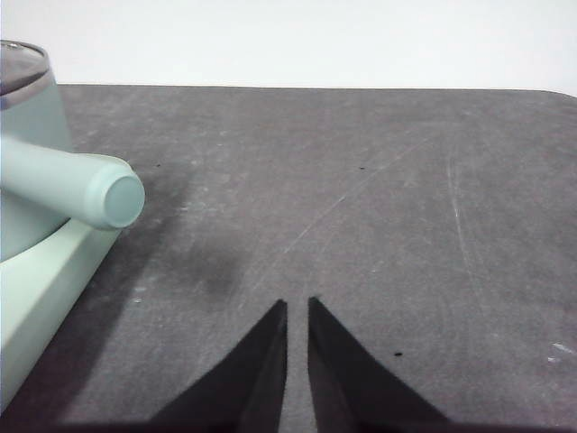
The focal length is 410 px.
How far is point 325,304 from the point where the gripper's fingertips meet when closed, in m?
0.16

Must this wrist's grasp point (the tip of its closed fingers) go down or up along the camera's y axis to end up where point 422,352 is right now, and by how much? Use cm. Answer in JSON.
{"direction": "down", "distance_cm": 5.4}

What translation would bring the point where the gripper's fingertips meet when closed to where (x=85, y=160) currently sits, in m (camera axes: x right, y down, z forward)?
(-0.098, -0.055, 0.066)

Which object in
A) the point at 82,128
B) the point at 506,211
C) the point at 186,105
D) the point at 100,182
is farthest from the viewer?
the point at 186,105

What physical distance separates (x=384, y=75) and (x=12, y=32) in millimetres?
607

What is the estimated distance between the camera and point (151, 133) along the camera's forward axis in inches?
20.48

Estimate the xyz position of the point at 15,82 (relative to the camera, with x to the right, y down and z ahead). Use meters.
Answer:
(-0.148, -0.070, 0.215)

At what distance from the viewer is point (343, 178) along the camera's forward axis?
0.43 m

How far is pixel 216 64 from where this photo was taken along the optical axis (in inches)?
26.53

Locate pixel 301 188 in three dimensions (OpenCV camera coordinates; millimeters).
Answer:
(6, -27, 411)

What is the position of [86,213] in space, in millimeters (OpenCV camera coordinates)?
(-93, -1, 181)

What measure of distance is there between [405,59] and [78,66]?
1.763 ft

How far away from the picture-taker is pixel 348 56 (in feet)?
2.17

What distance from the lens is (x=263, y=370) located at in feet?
0.27

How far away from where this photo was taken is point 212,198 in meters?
0.39

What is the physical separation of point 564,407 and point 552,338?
4.9cm

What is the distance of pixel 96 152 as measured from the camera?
0.47 meters

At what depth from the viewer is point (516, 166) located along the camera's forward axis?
0.46 m

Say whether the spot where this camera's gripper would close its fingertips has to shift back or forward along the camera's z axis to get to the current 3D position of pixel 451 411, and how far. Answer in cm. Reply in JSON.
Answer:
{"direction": "forward", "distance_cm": 9.5}

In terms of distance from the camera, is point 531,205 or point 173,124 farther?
point 173,124

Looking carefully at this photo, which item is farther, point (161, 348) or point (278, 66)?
point (278, 66)

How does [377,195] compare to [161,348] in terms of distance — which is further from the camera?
[377,195]

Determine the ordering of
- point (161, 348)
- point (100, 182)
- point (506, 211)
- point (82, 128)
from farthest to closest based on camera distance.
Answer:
point (82, 128), point (506, 211), point (161, 348), point (100, 182)

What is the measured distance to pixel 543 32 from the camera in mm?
628

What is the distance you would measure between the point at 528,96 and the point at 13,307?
0.74 meters

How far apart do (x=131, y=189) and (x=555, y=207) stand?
14.93 inches

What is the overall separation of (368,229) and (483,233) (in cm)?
9.9
